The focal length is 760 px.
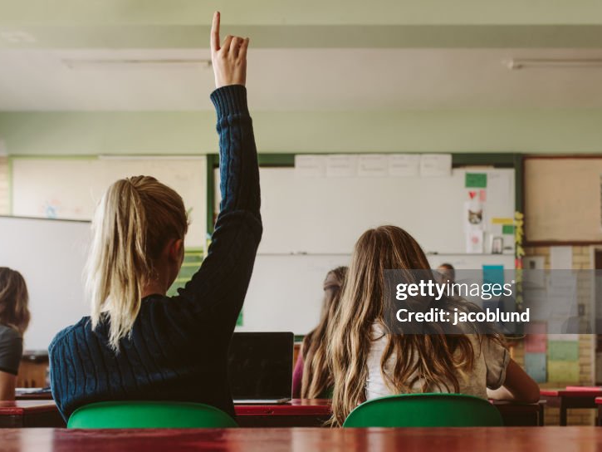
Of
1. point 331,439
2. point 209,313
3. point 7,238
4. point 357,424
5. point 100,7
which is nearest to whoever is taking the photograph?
point 331,439

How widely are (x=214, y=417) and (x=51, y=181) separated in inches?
230

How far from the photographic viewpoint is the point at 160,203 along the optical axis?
1407 millimetres

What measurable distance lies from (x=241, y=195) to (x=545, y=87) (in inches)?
213

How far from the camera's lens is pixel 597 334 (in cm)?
662

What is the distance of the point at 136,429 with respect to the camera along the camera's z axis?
76 cm

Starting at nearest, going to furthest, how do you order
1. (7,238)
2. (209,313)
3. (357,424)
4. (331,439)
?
1. (331,439)
2. (209,313)
3. (357,424)
4. (7,238)

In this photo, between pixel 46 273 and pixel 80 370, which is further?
pixel 46 273

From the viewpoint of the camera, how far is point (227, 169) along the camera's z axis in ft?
4.07

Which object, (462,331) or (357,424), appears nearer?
(357,424)

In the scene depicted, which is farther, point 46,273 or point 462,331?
point 46,273

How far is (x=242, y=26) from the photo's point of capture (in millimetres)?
3824

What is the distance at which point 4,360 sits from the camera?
12.3ft

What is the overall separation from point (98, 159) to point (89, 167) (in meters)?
0.11

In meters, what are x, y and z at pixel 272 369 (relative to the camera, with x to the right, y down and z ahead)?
(-0.12, 0.60, 3.17)

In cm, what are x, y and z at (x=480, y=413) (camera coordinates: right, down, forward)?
(39, 41, 166)

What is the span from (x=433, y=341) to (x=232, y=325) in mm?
951

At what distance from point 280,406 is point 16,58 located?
12.3ft

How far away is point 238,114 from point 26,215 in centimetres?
569

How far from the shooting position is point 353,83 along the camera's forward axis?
6016 mm

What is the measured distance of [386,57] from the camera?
5426mm

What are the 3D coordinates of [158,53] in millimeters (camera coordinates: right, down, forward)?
(-1002, -1209, 5324)

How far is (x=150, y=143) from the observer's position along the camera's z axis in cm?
668
